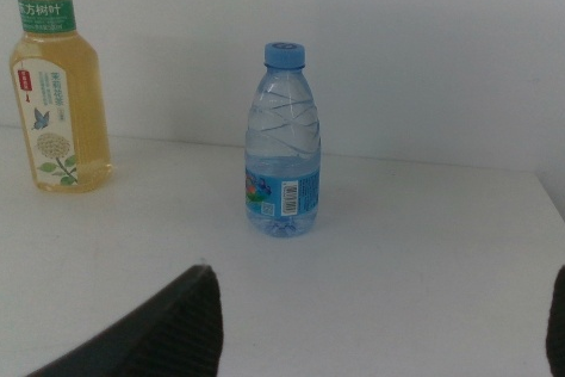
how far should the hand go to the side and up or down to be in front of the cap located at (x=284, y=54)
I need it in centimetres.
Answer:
left 6.5 / up 0.3
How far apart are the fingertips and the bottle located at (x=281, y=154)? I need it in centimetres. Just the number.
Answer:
33.8
